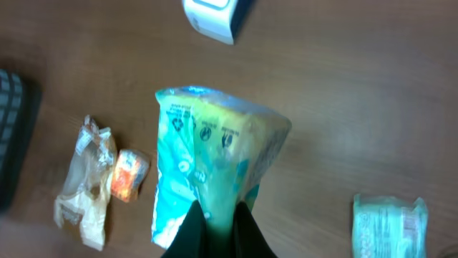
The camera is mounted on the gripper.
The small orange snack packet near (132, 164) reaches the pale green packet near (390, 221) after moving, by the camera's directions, 36.4 cm to the right, 5.1 cm down and 11.8 cm back.
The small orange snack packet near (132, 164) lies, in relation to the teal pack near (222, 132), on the left side of it in the image.
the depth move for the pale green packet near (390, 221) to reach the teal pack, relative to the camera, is closer
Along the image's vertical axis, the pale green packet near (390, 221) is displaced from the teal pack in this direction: down.
